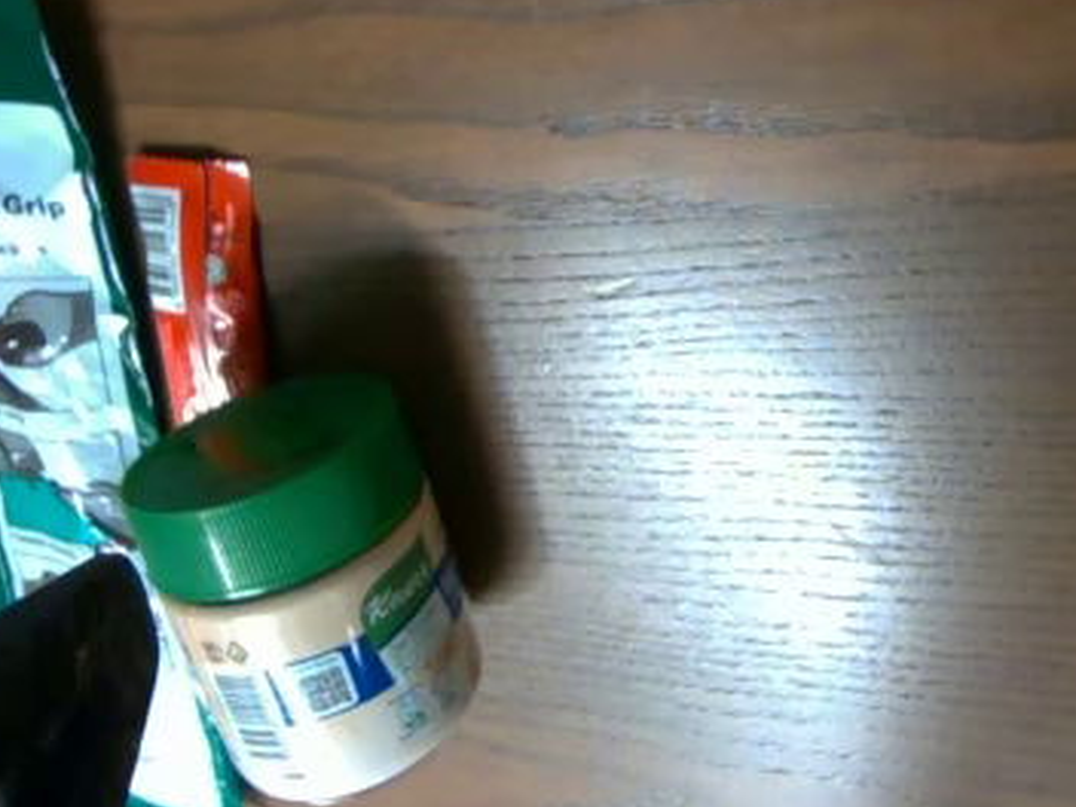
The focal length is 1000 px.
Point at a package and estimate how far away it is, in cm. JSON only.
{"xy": [191, 191], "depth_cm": 25.3}
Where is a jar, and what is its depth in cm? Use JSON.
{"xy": [279, 496], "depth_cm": 21.1}
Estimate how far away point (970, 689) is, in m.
0.250
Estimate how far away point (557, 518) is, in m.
0.265
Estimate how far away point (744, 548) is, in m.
0.252
